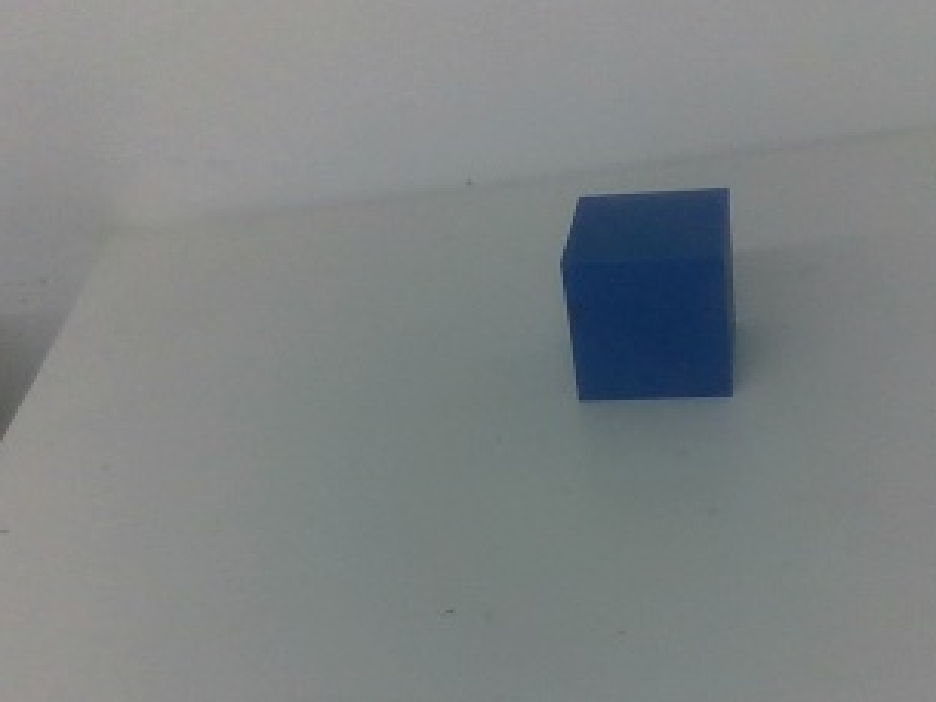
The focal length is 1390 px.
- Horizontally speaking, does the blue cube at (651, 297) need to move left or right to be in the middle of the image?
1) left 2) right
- 1
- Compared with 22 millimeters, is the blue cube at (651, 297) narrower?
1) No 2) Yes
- 1
